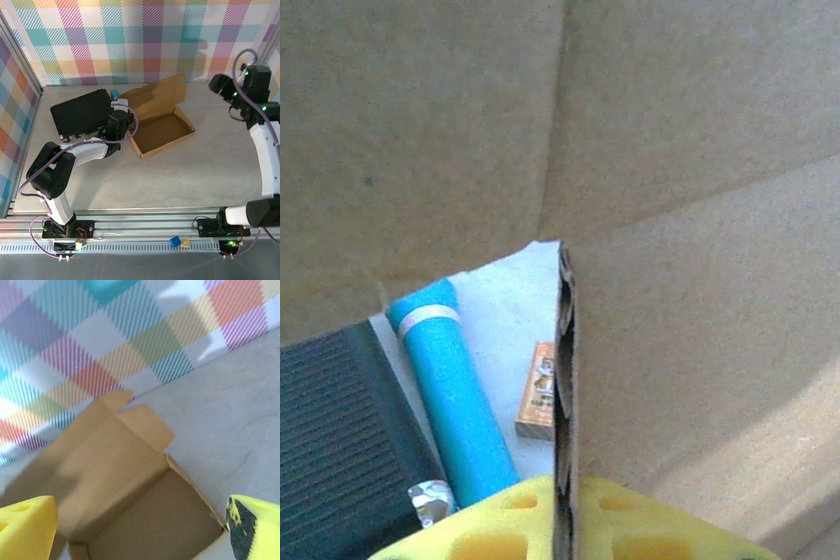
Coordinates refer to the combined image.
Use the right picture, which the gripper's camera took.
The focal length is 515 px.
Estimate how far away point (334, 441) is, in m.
0.203
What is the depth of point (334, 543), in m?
0.177
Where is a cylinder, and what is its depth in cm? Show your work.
Pixel: (455, 391)
Edge pixels: (425, 404), (481, 383)
Span in pixels = √((481 - 425)² + (404 - 383)²) = 60 px
Physical span ≈ 3.0 cm
Depth = focal length × physical span / span in pixels = 515 × 3.0 / 60 = 25.8 cm
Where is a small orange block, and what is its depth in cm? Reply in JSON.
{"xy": [539, 391], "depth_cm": 28.7}
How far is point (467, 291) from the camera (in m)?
0.367
